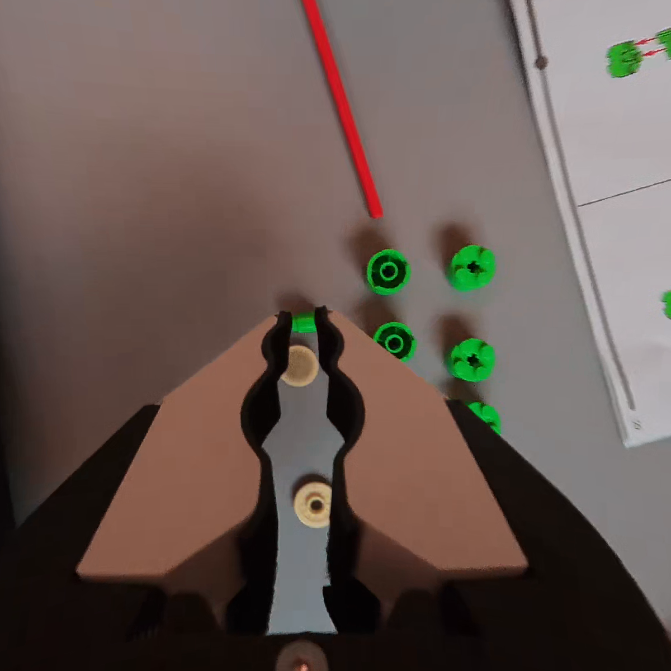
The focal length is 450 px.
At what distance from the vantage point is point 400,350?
0.17m

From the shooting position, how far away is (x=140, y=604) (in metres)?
0.06

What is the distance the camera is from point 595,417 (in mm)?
183

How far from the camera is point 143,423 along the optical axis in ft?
0.29

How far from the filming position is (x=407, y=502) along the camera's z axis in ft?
0.24

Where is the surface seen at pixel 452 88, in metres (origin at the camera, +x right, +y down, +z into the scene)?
(0.044, -0.095, 0.183)

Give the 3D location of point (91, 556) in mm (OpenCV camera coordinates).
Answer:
(-36, 33, 62)

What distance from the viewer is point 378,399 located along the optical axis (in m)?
0.10

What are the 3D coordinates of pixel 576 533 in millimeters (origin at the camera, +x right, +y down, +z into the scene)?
(37, 31, 70)

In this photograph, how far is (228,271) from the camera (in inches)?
6.97

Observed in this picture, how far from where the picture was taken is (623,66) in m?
0.18

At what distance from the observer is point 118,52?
0.18 meters
